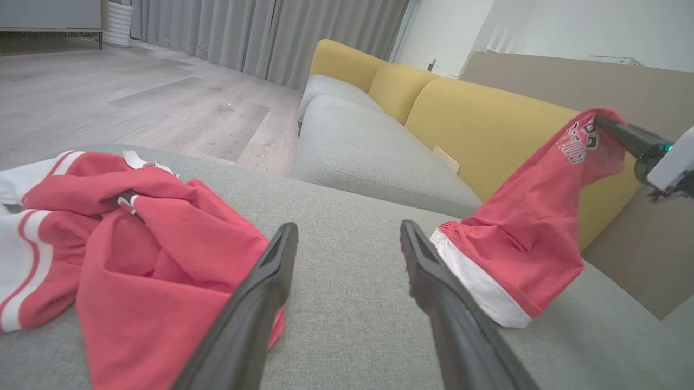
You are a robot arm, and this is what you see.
Compute the depth of the point at <251, 49> in camera coordinates. 3.2 meters
For the point at <153, 226> and the point at <562, 49>, which is farther from the camera? the point at <562, 49>
checking depth order, the point at <332, 50> or the point at <347, 345> nearer the camera? the point at <347, 345>
Compute the depth of the point at <630, 336> in camera coordinates. 0.4 meters
